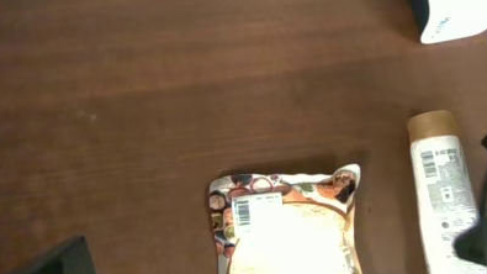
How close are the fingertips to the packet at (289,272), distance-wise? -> 30.3cm.
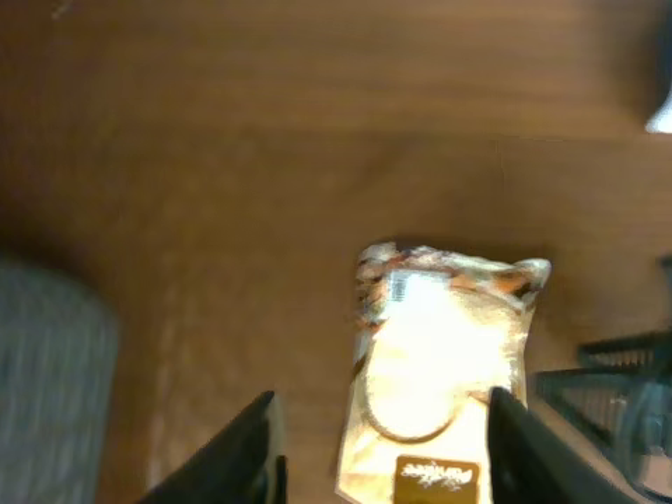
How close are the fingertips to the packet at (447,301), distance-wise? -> 28.3cm.
